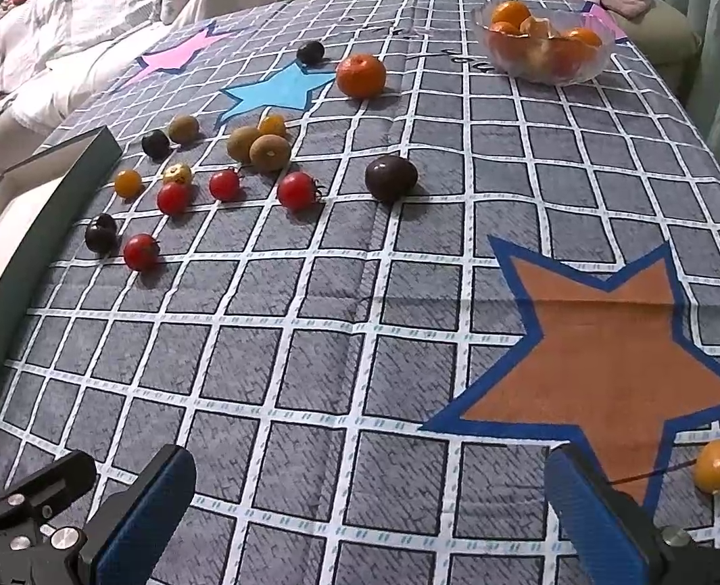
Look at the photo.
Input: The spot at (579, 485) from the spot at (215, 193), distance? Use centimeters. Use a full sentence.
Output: A straight line from the spot at (579, 485) to the spot at (215, 193) would be 24.6 centimeters long.
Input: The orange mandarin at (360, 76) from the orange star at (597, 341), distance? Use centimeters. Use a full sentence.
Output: A straight line from the orange mandarin at (360, 76) to the orange star at (597, 341) would be 24.6 centimeters long.
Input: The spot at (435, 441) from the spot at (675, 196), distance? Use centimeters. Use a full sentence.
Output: A straight line from the spot at (435, 441) to the spot at (675, 196) would be 21.3 centimeters long.
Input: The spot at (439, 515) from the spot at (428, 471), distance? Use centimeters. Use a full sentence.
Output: A straight line from the spot at (439, 515) to the spot at (428, 471) would be 1.7 centimeters long.
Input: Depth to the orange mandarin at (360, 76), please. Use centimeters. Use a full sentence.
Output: The image puts the orange mandarin at (360, 76) at a depth of 28.5 centimeters.
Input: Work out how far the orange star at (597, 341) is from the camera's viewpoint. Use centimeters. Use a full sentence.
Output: The orange star at (597, 341) is at a depth of 15.8 centimeters.
